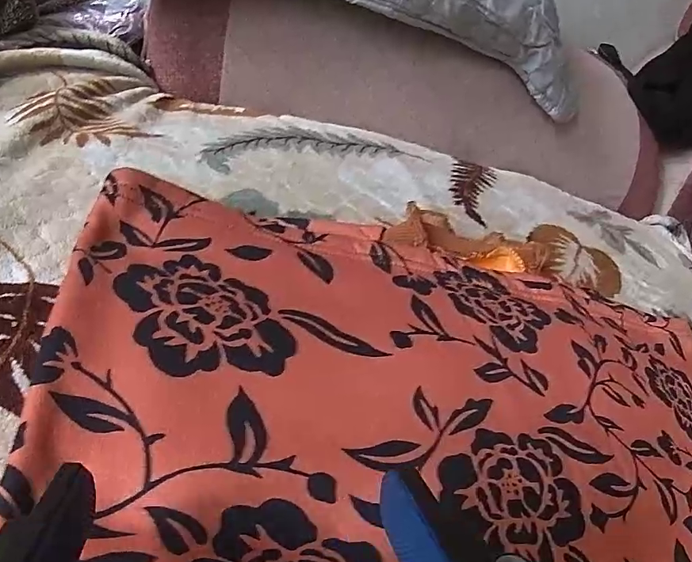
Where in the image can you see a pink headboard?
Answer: (x=395, y=69)
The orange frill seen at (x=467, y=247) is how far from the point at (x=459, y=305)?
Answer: Roughly 9.7 cm.
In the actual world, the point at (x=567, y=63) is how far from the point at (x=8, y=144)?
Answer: Somewhere around 63.0 cm.
